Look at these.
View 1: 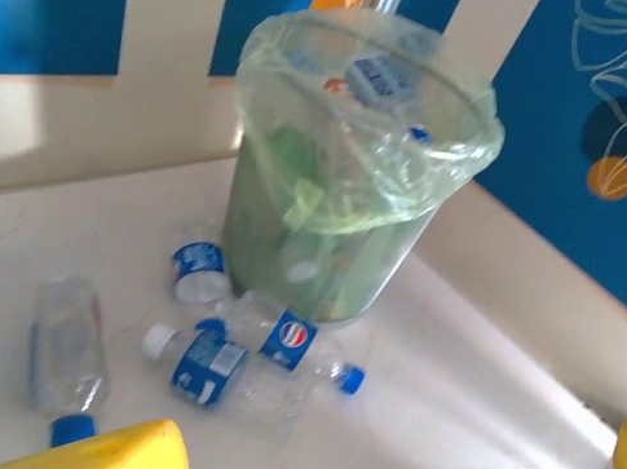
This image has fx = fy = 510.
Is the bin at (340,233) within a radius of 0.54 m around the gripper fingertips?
Yep.
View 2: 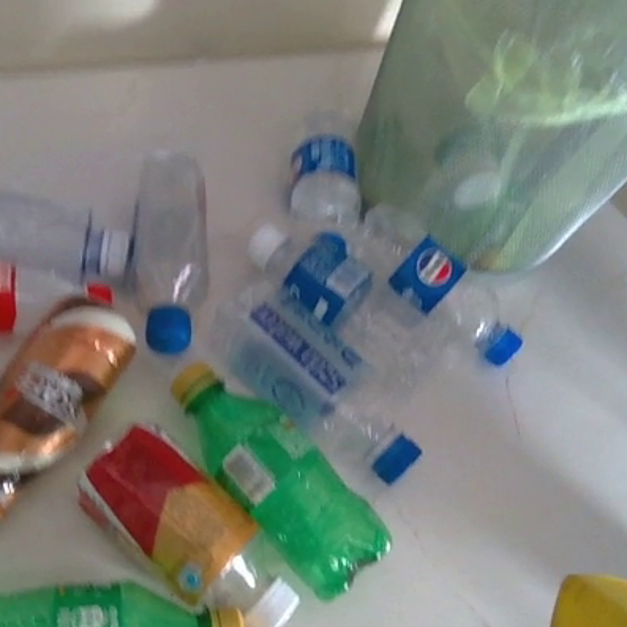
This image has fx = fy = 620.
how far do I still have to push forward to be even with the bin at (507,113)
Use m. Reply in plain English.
Around 0.370 m to go.
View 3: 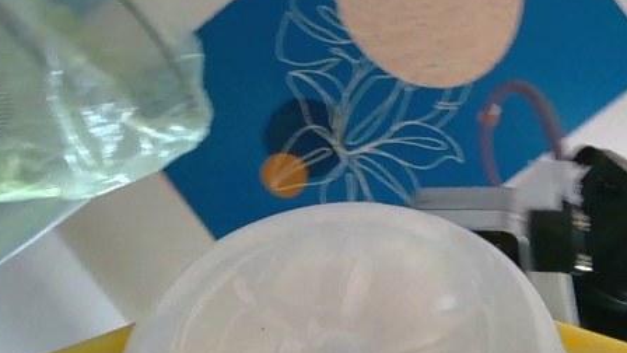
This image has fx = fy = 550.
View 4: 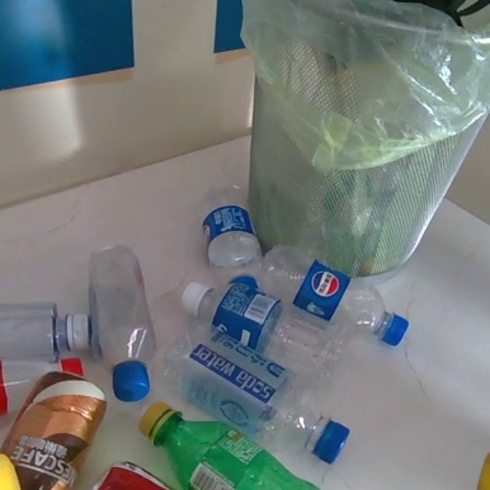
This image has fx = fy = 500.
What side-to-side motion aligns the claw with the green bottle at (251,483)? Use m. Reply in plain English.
Something like 0.006 m right.
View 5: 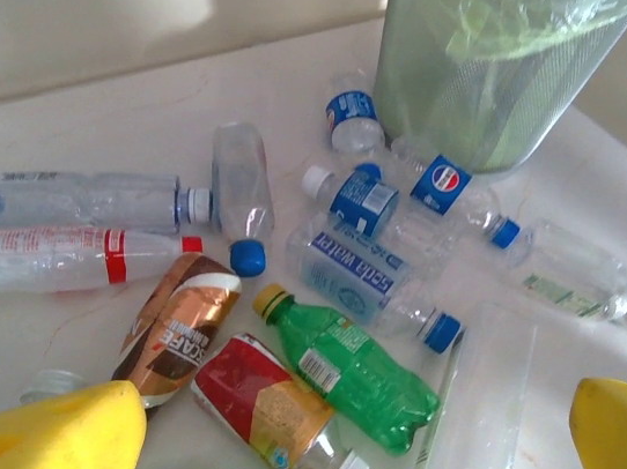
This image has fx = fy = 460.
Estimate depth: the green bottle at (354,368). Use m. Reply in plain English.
Its depth is about 0.323 m.
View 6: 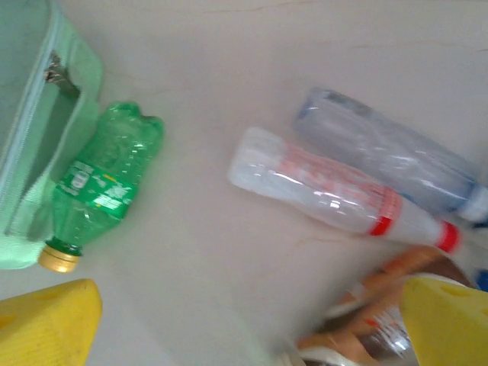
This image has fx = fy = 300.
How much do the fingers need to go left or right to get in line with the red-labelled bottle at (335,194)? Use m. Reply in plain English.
It comes to 0.071 m right.
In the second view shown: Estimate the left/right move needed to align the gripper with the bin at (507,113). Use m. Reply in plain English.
Best guess: 0.160 m right.
